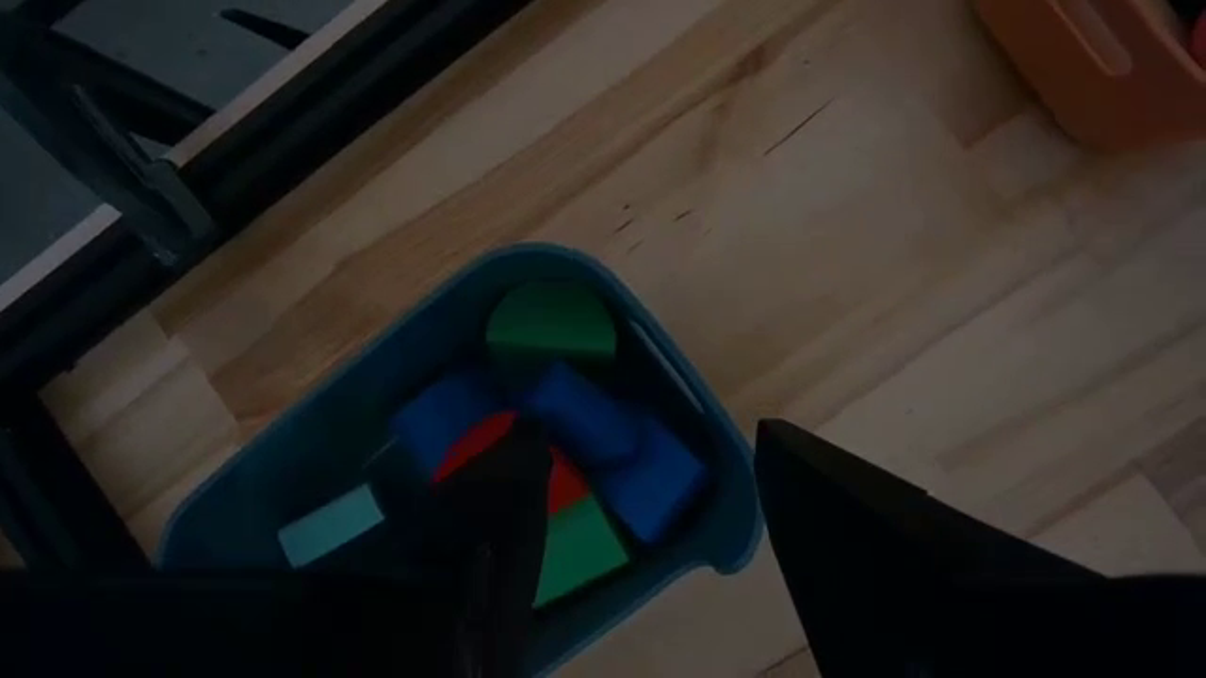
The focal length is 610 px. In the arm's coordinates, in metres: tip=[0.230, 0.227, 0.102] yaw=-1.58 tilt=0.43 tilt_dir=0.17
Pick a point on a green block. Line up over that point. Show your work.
Green block: at (551, 319)
Going straight down, the gripper lands at: (662, 425)
Gap right in the image ≈ -0.032 m
Gap up in the image ≈ 0.032 m
Image right, in the arm's axes = (cos(yaw), sin(yaw)) = (cos(-1.58), sin(-1.58)) = (-0.009, -1.000)
Image up, in the arm's axes = (-sin(yaw), cos(yaw)) = (1.000, -0.009)
Move = gap right · image right + gap up · image up = -0.032 · (-0.009, -1.000) + 0.032 · (1.000, -0.009) = (0.032, 0.032) m
New position = tip + move = (0.230, 0.227) + (0.032, 0.032) = (0.262, 0.259) m
Length of the move = √(0.032² + 0.032²) = 0.045 m
Lined up before the move (within 0.02 m)? 0.045 ≥ 0.02, so no
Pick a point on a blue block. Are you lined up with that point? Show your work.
Blue block: at (647, 490)
Going straight down, the gripper lands at: (662, 425)
Gap right in the image ≈ -0.005 m
Gap up in the image ≈ -0.019 m
Image right, in the arm's axes = (cos(yaw), sin(yaw)) = (cos(-1.58), sin(-1.58)) = (-0.009, -1.000)
Image up, in the arm's axes = (-sin(yaw), cos(yaw)) = (1.000, -0.009)
Move = gap right · image right + gap up · image up = -0.005 · (-0.009, -1.000) + (-0.019) · (1.000, -0.009) = (-0.019, 0.005) m
New position = tip + move = (0.230, 0.227) + (-0.019, 0.005) = (0.211, 0.232) m
Length of the move = √((-0.019)² + 0.005²) = 0.01965 m
Lined up (within 0.02 m)? 0.01965 < 0.02, so yes
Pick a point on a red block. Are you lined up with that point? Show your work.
Red block: at (568, 486)
Going straight down, the gripper lands at: (662, 425)
Gap right in the image ≈ -0.028 m
Gap up in the image ≈ -0.017 m
Image right, in the arm's axes = (cos(yaw), sin(yaw)) = (cos(-1.58), sin(-1.58)) = (-0.009, -1.000)
Image up, in the arm's axes = (-sin(yaw), cos(yaw)) = (1.000, -0.009)
Move = gap right · image right + gap up · image up = -0.028 · (-0.009, -1.000) + (-0.017) · (1.000, -0.009) = (-0.017, 0.028) m
New position = tip + move = (0.230, 0.227) + (-0.017, 0.028) = (0.213, 0.255) m
Length of the move = √((-0.017)² + 0.028²) = 0.033 m
Lined up (within 0.02 m)? 0.033 ≥ 0.02, so no
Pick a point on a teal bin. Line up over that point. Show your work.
Teal bin: at (298, 464)
Going straight down, the gripper lands at: (662, 425)
Gap right in the image ≈ -0.113 m
Gap up in the image ≈ -0.011 m
Image right, in the arm's axes = (cos(yaw), sin(yaw)) = (cos(-1.58), sin(-1.58)) = (-0.009, -1.000)
Image up, in the arm's axes = (-sin(yaw), cos(yaw)) = (1.000, -0.009)
Move = gap right · image right + gap up · image up = -0.113 · (-0.009, -1.000) + (-0.011) · (1.000, -0.009) = (-0.010, 0.113) m
New position = tip + move = (0.230, 0.227) + (-0.010, 0.113) = (0.220, 0.340) m
Length of the move = √((-0.010)² + 0.113²) = 0.113 m
Lined up before the move (within 0.02 m)? 0.113 ≥ 0.02, so no
